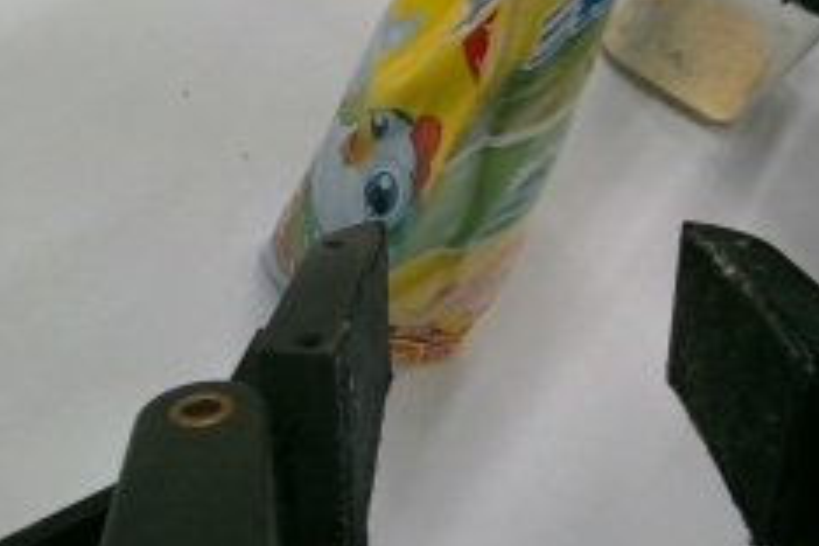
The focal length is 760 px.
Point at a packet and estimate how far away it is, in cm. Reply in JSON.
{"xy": [435, 159], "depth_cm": 14.4}
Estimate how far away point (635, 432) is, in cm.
24.2
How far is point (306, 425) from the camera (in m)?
0.077
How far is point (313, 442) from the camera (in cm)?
7.8
